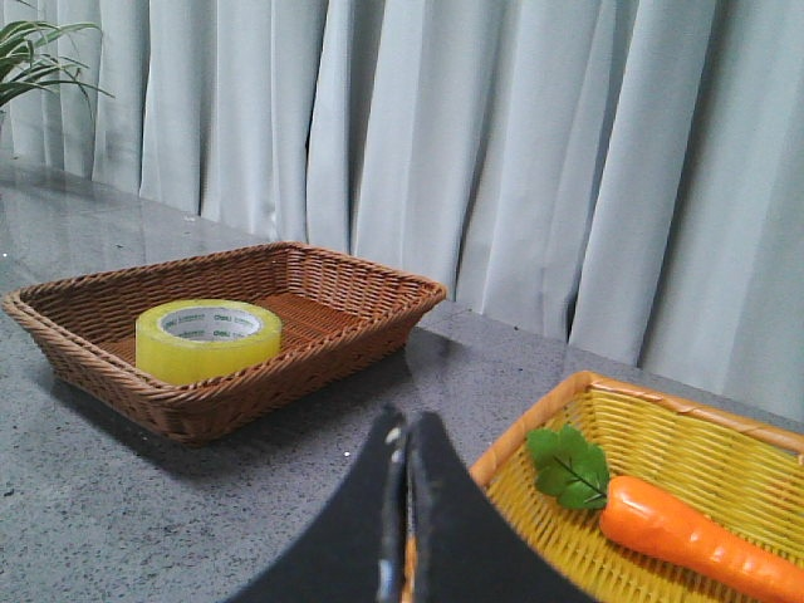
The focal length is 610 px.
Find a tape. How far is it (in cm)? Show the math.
Position in the image: (182, 351)
Opposite edges: (136, 341), (279, 341)
Apparent size = 279 - 136 = 143 px
Actual size ~ 10.3 cm
Depth = focal length * actual size / apparent size = 610 * 10.3 / 143 = 43.9 cm
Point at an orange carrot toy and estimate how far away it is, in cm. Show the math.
Position in the image: (643, 518)
Opposite edges: (644, 553), (678, 498)
Apparent size = sqrt((678 - 644)**2 + (553 - 498)**2) = 65 px
Actual size ~ 3.7 cm
Depth = focal length * actual size / apparent size = 610 * 3.7 / 65 = 34.7 cm
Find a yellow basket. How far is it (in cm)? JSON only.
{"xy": [735, 465], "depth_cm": 41.4}
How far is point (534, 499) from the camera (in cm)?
37.3
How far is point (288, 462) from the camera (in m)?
0.43
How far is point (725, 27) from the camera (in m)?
0.58
